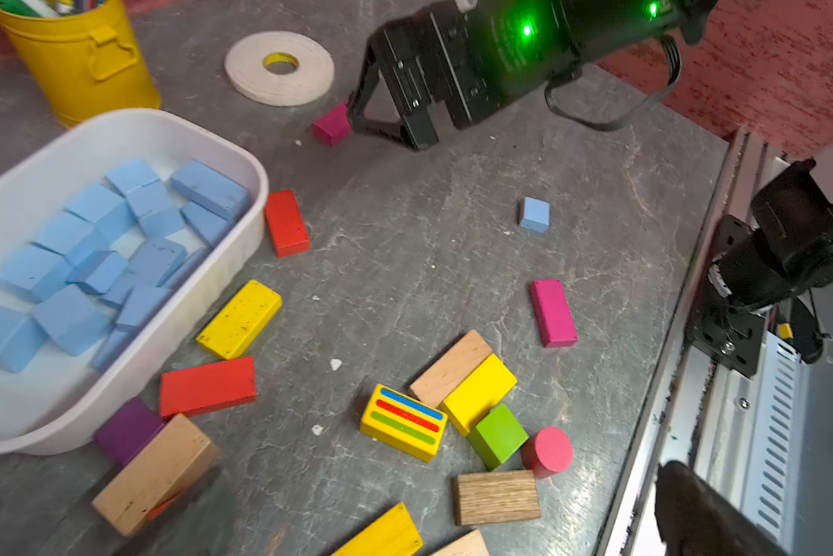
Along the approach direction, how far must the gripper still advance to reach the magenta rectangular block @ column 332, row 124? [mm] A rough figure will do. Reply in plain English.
416 millimeters or so.

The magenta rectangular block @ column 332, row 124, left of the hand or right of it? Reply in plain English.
Confirmed: left.

